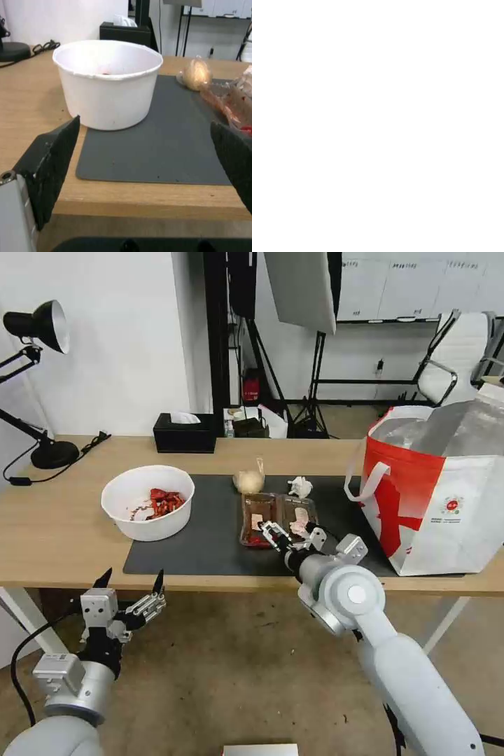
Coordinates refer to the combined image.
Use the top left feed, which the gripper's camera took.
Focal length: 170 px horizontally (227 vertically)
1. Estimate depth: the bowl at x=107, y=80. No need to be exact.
11 in.
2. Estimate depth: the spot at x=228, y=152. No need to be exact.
4 in.
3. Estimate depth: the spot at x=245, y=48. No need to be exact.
85 in.
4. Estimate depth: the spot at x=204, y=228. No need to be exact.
42 in.
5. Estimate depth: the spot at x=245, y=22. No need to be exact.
113 in.
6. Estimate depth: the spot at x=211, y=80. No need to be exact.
20 in.
